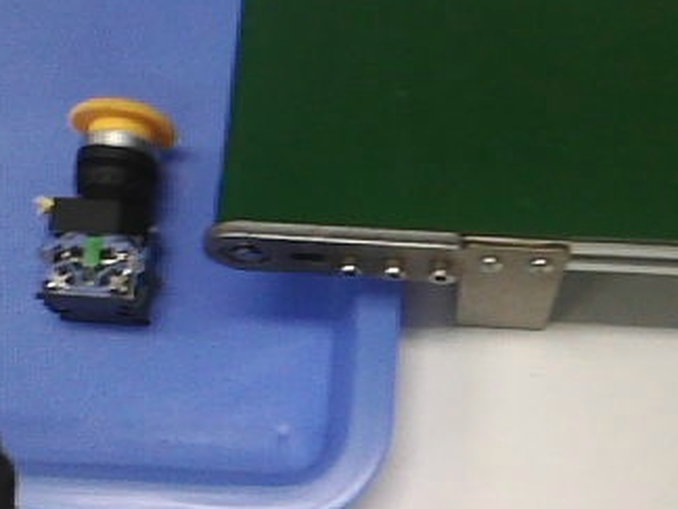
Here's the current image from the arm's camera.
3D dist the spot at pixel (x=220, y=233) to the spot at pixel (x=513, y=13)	126 millimeters
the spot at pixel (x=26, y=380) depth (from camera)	373 millimeters
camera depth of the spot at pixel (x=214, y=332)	376 millimeters
